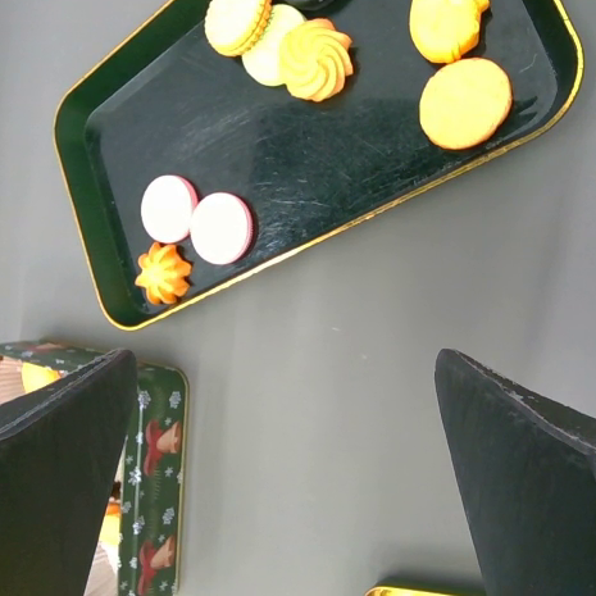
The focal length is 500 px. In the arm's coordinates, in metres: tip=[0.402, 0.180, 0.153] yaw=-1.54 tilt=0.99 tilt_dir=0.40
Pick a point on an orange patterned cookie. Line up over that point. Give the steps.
Orange patterned cookie: pixel (315, 60)
Going straight down, the gripper lands at: (409, 336)
Gap right in the picture: about -0.042 m
Gap up in the picture: about 0.147 m
Picture right, in the arm's axes = (cos(yaw), sin(yaw)) = (cos(-1.54), sin(-1.54)) = (0.031, -1.000)
Picture up, in the arm's axes = (-sin(yaw), cos(yaw)) = (1.000, 0.031)
Move = gap right * picture right + gap up * picture up = -0.042 * (0.031, -1.000) + 0.147 * (1.000, 0.031) = (0.146, 0.047) m
Goal = tip + move = (0.402, 0.180) + (0.146, 0.047) = (0.548, 0.227) m
Distance to move = sqrt(0.146^2 + 0.047^2) = 0.153 m
Lined up to begin with (within 0.02 m)? 0.153 >= 0.02, so no
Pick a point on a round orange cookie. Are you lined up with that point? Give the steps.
Round orange cookie: pixel (467, 99)
Going straight down, the gripper lands at: (409, 336)
Gap right in the picture: about 0.034 m
Gap up in the picture: about 0.116 m
Picture right, in the arm's axes = (cos(yaw), sin(yaw)) = (cos(-1.54), sin(-1.54)) = (0.031, -1.000)
Picture up, in the arm's axes = (-sin(yaw), cos(yaw)) = (1.000, 0.031)
Move = gap right * picture right + gap up * picture up = 0.034 * (0.031, -1.000) + 0.116 * (1.000, 0.031) = (0.117, -0.030) m
Goal = tip + move = (0.402, 0.180) + (0.117, -0.030) = (0.519, 0.150) m
Distance to move = sqrt(0.117^2 + (-0.030)^2) = 0.121 m
Lined up (within 0.02 m)? 0.121 >= 0.02, so no
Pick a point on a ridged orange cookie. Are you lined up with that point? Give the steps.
Ridged orange cookie: pixel (239, 12)
Going straight down, the gripper lands at: (409, 336)
Gap right in the picture: about -0.092 m
Gap up in the picture: about 0.188 m
Picture right, in the arm's axes = (cos(yaw), sin(yaw)) = (cos(-1.54), sin(-1.54)) = (0.031, -1.000)
Picture up, in the arm's axes = (-sin(yaw), cos(yaw)) = (1.000, 0.031)
Move = gap right * picture right + gap up * picture up = -0.092 * (0.031, -1.000) + 0.188 * (1.000, 0.031) = (0.185, 0.098) m
Goal = tip + move = (0.402, 0.180) + (0.185, 0.098) = (0.587, 0.278) m
Distance to move = sqrt(0.185^2 + 0.098^2) = 0.209 m
Lined up (within 0.02 m)? 0.209 >= 0.02, so no
